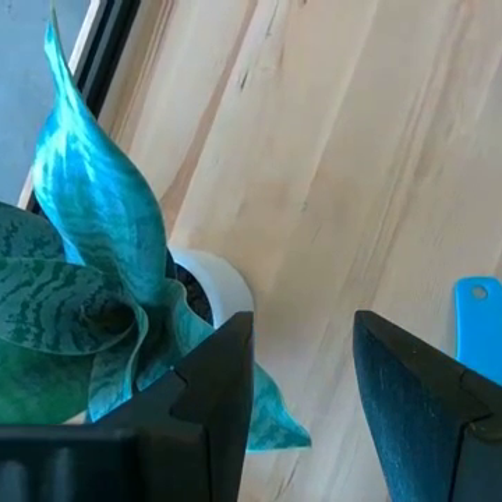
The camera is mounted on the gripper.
Operator: fingertips—the plant located at (64,287) distance? [cm]
Robot: Approx. 13.2cm
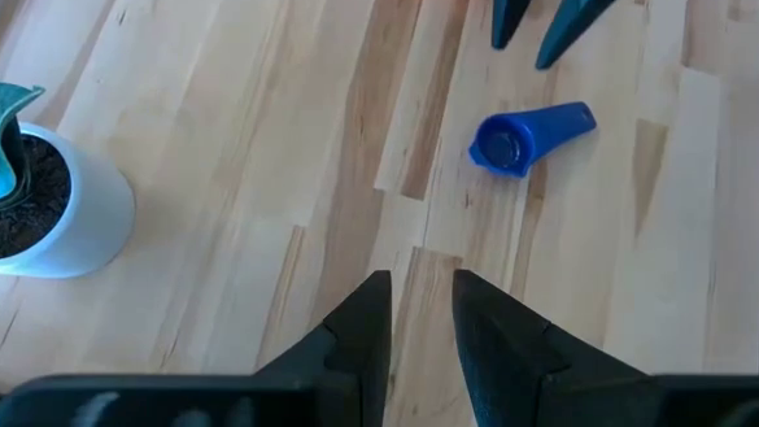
Operator: fingertips—the separate blue cup located at (519,135) distance? [cm]
Robot: Approx. 28.8cm
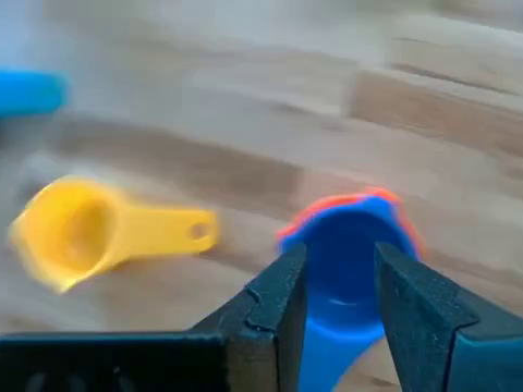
Operator: fingertips—the yellow cup located at (82,229) distance? [cm]
Robot: Approx. 25.8cm
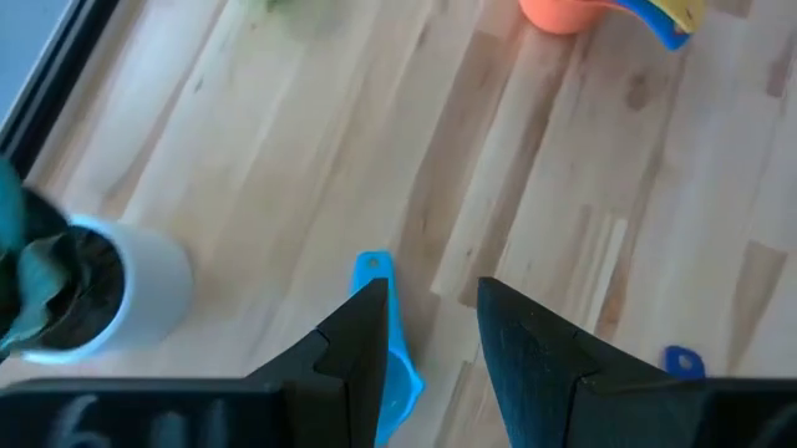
Operator: fingertips—the plant located at (42,275) distance? [cm]
Robot: Approx. 21.2cm
